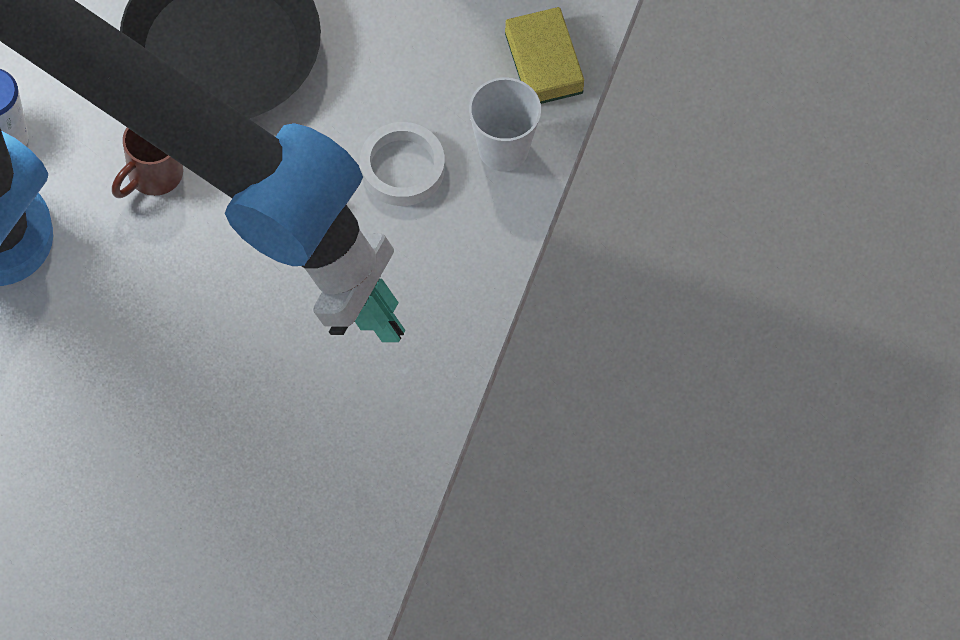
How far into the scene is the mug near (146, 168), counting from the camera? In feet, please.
13.7 feet
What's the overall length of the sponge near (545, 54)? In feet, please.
0.4 feet
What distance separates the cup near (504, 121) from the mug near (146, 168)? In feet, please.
1.4 feet
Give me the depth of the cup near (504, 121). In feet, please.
14.0 feet
